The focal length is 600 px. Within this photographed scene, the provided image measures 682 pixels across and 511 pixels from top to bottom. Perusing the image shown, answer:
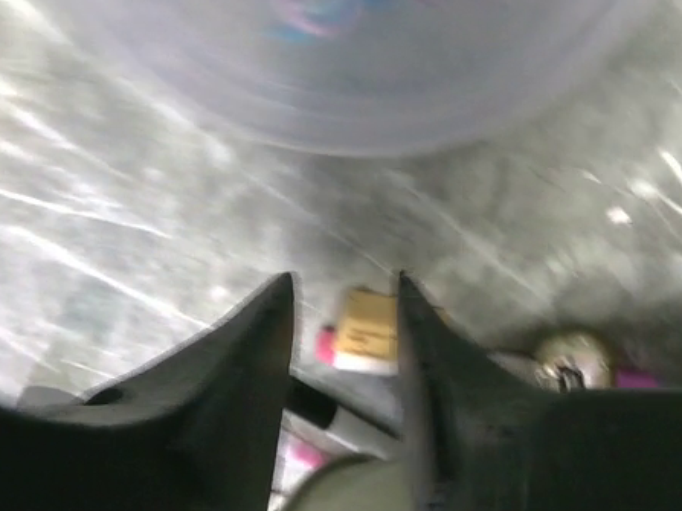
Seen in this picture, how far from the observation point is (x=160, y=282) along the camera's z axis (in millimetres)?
202

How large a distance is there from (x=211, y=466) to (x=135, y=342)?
0.18 metres

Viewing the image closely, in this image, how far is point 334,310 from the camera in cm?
20.3

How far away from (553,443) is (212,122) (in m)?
0.12

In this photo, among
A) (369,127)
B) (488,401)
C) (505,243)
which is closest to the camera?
(488,401)

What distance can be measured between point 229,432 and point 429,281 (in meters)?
0.11

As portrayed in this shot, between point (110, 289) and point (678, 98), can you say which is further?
point (110, 289)

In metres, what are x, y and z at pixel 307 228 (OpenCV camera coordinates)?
(-0.009, -0.008, 0.169)

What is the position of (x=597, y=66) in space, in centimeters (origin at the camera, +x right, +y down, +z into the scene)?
(5.1, -3.8, 11.6)

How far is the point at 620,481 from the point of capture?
0.101ft

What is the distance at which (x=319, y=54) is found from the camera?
0.12m

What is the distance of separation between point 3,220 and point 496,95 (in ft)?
0.49

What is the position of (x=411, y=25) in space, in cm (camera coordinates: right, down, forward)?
(1.4, -4.5, 11.3)

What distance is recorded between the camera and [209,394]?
3.08 inches

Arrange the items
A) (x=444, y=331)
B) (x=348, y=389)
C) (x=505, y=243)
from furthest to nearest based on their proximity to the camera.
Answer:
(x=348, y=389)
(x=505, y=243)
(x=444, y=331)

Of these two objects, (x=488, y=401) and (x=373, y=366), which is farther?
(x=373, y=366)

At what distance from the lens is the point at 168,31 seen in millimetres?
121

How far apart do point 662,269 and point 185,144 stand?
13.4cm

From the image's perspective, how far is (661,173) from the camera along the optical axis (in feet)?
0.45

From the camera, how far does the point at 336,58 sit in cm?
12.2

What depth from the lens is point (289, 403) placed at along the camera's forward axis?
0.819 feet

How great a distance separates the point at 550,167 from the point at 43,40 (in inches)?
4.60

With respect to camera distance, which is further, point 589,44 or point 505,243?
point 505,243
